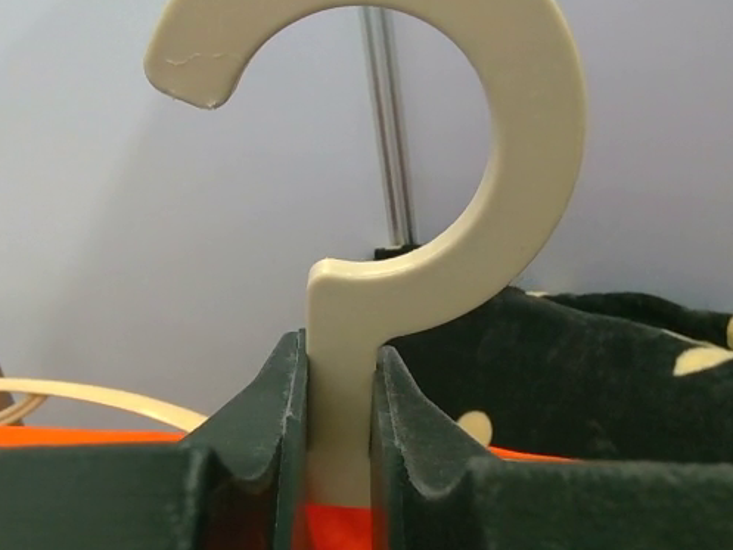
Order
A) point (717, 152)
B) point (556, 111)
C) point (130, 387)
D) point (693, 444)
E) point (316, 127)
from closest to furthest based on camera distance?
point (556, 111), point (693, 444), point (717, 152), point (130, 387), point (316, 127)

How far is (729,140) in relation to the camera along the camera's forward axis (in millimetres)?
551

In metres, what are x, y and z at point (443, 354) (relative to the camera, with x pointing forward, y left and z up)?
(0.632, -0.083, -0.087)

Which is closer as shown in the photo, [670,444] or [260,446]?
[260,446]

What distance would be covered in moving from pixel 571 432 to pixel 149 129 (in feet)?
1.636

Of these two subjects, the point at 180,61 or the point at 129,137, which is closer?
the point at 180,61

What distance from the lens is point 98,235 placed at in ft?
1.832

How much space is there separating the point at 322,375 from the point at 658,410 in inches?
17.70

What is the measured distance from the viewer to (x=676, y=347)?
0.532m

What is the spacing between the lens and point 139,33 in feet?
1.819

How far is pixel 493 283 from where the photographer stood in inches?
4.39

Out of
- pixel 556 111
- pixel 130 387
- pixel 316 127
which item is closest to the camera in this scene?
pixel 556 111

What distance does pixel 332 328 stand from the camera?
0.381 ft

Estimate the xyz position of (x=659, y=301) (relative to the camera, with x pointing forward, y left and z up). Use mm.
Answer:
(604, -304, -28)

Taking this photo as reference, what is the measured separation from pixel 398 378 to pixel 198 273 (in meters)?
0.570

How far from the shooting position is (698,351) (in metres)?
0.521

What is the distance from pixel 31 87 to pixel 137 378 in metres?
0.306

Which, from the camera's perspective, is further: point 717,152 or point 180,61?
point 717,152

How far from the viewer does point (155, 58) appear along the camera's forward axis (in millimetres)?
91

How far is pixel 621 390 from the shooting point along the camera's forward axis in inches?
19.95

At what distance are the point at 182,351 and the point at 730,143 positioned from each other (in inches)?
23.64

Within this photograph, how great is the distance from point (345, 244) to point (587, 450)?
42.3 centimetres

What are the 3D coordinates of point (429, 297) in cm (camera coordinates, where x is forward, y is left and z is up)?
(11.3, -1.2, -0.4)
